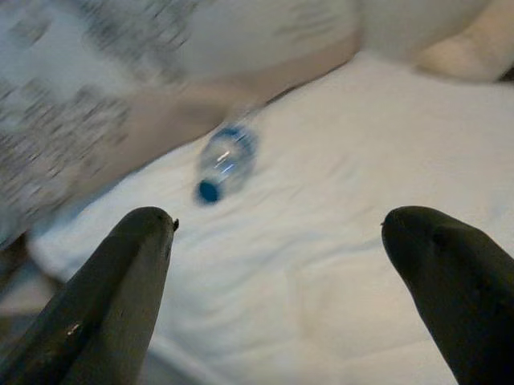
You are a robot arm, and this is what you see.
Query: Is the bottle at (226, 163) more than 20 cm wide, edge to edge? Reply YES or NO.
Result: NO
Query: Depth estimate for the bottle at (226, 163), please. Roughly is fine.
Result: 42 cm
